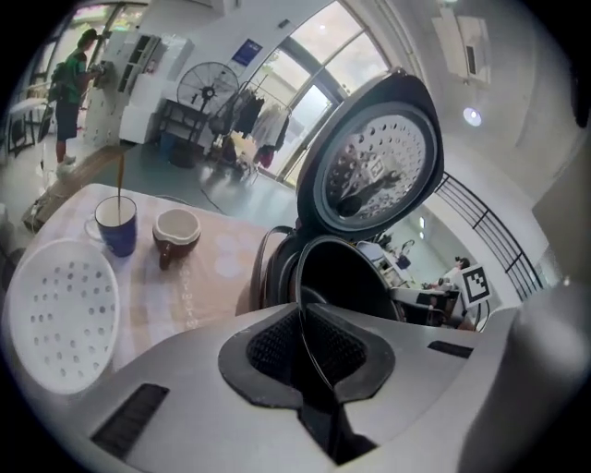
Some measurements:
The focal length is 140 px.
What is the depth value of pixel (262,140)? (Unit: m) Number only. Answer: 2.14
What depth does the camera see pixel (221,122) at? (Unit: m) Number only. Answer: 1.65
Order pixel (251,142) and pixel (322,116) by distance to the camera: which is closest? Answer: pixel (251,142)
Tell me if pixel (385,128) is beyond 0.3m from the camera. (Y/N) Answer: N
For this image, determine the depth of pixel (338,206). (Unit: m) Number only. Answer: 0.23
